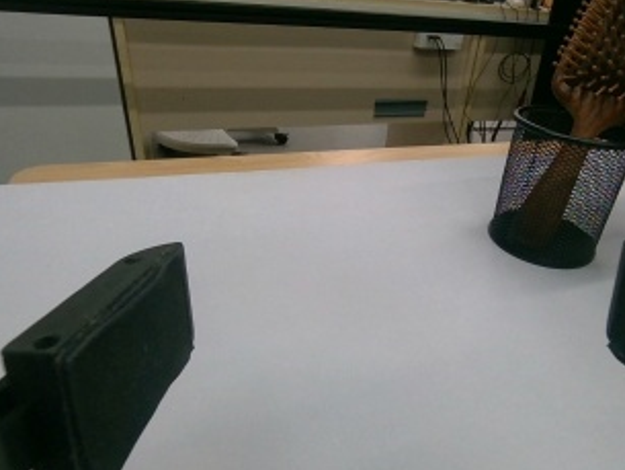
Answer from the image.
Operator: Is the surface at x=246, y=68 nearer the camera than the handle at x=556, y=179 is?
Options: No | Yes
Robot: No
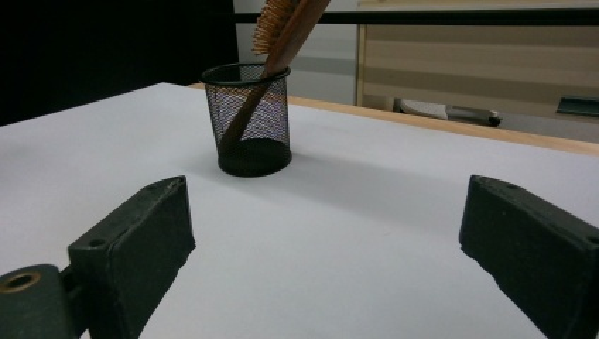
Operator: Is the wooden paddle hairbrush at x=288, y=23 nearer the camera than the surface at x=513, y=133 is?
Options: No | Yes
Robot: Yes
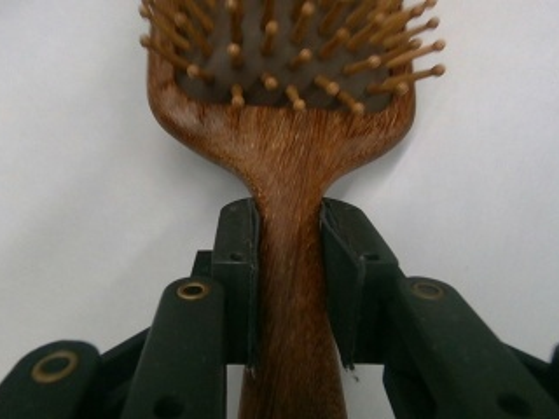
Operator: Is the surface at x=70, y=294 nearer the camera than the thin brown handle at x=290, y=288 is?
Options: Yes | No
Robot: No
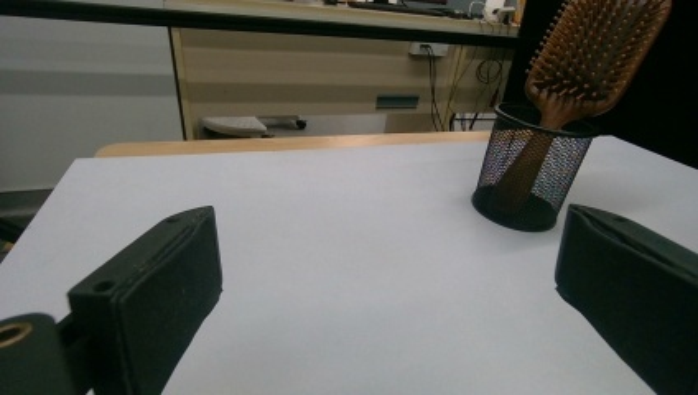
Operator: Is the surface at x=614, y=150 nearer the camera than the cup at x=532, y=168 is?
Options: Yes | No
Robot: No
